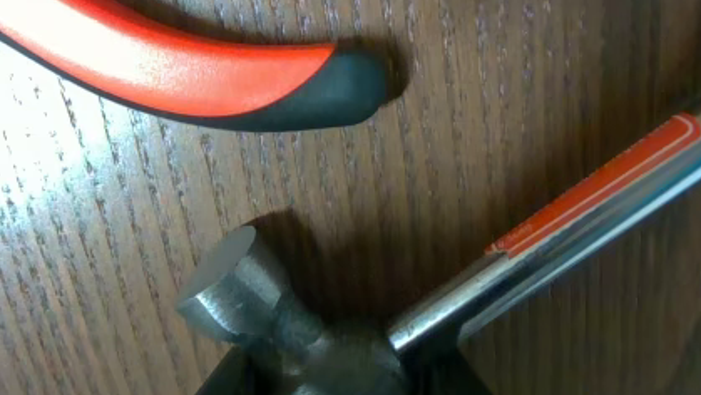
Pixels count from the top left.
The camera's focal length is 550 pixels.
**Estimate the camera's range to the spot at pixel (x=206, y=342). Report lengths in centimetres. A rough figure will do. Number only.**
10

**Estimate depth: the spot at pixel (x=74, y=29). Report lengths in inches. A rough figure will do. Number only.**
3

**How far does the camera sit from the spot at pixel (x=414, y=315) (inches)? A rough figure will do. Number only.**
3

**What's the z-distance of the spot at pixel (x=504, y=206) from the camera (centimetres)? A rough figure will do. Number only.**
9

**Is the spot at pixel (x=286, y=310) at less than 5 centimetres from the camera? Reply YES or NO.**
NO

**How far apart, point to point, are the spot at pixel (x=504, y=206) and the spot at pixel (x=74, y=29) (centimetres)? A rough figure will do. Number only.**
7

